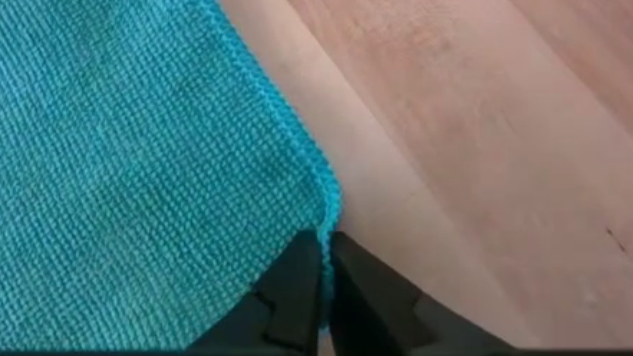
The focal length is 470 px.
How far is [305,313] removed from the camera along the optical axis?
0.068 m

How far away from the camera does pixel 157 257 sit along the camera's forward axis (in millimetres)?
115

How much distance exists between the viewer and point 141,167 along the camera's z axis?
117mm

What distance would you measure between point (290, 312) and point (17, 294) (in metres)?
0.089

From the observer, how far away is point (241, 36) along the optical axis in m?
0.122

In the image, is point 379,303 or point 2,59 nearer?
point 379,303

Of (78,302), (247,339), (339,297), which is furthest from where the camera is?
(78,302)

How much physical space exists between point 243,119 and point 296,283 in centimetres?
5.3

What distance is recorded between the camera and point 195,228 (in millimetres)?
115

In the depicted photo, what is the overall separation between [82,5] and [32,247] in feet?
0.220

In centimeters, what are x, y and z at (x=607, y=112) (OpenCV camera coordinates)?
(6.9, -1.6, 11.5)

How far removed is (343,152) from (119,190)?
2.30 inches

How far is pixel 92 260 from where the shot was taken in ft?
0.379

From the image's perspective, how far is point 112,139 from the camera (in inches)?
4.65

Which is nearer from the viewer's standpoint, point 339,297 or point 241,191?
point 339,297

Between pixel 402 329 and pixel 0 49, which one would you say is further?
pixel 0 49

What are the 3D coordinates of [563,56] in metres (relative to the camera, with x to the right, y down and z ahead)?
(0.059, -0.029, 0.116)

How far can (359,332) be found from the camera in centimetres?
7.5

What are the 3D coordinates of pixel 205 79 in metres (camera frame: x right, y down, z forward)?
(-0.029, -0.025, 0.118)

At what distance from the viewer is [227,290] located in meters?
0.113

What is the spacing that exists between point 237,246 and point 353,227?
0.029 meters

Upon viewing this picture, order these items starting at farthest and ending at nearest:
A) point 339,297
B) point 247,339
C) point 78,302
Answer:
point 78,302, point 339,297, point 247,339

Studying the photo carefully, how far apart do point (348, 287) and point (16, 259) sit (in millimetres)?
91
